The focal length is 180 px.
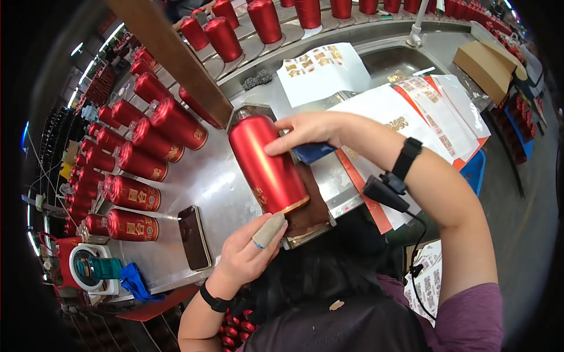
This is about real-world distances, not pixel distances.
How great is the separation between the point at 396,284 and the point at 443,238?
230 mm

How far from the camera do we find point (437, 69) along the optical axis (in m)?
0.410

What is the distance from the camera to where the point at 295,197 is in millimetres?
278

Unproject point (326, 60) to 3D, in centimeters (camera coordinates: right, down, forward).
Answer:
(8.6, -33.4, 43.3)

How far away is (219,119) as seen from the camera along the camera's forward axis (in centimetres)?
29.9

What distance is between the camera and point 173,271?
1.158 ft

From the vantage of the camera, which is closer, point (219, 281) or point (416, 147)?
point (416, 147)

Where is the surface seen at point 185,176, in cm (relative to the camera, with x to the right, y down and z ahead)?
(-30.4, -0.5, 43.1)

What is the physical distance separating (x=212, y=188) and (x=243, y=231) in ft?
0.718

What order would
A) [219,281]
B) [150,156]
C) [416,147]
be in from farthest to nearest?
[150,156] > [219,281] > [416,147]

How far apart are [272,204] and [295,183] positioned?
0.047m

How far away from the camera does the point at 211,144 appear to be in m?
0.439

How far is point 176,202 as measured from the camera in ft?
1.356

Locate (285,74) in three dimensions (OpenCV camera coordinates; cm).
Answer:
(-3.2, -30.0, 46.4)

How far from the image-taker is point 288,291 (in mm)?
325

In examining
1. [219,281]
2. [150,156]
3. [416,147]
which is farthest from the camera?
[150,156]

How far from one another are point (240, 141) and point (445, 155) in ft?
1.449

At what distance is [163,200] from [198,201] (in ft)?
0.492

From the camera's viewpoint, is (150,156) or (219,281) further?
(150,156)

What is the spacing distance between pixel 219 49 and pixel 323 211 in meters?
0.573

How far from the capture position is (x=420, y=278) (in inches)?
18.86

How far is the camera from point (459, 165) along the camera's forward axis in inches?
11.73
